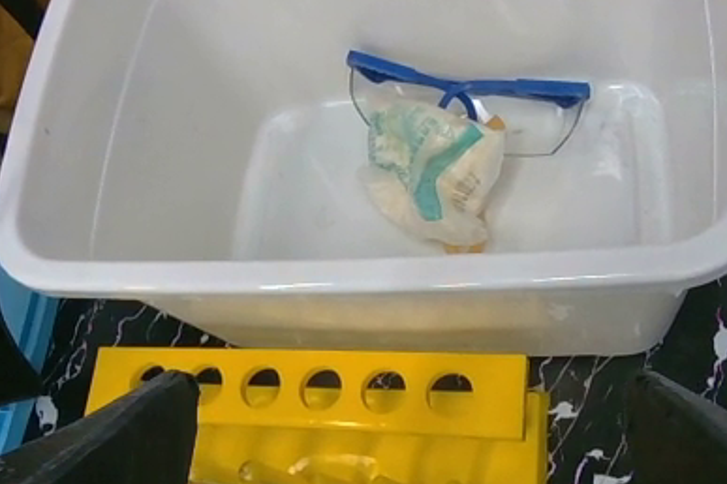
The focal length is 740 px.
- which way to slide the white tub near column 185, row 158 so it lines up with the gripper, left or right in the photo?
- Right
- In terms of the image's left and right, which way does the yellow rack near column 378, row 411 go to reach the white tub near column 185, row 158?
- Left
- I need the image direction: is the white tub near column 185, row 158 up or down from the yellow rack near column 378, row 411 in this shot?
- Up
